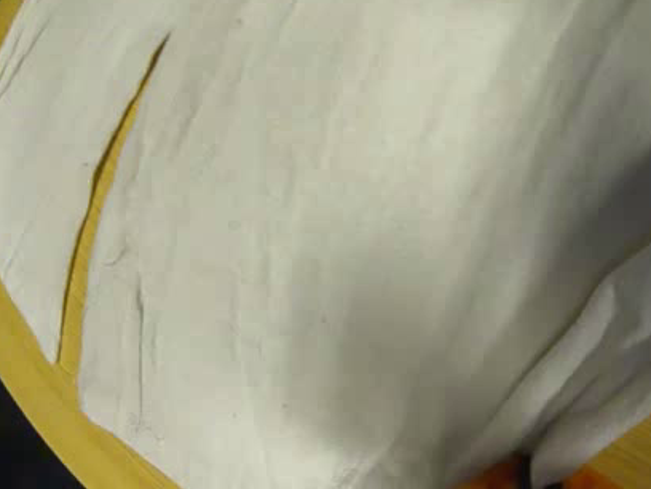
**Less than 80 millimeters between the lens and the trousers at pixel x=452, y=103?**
no

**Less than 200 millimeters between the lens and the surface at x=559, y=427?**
yes

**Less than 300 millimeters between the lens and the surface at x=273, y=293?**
yes

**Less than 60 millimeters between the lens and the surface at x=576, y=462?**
no

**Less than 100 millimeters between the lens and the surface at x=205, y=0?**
no

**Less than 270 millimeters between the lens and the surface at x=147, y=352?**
yes

